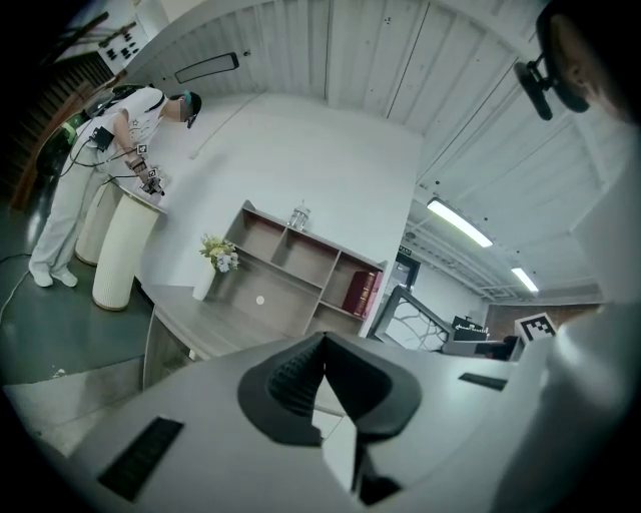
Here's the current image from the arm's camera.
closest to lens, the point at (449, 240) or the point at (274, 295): the point at (274, 295)
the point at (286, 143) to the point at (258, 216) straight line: 0.741 metres
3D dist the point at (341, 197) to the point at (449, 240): 2.755 metres
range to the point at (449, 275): 3.327 metres
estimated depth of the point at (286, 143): 1.049 metres
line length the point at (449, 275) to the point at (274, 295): 4.488 metres
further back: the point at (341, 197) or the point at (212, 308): the point at (341, 197)
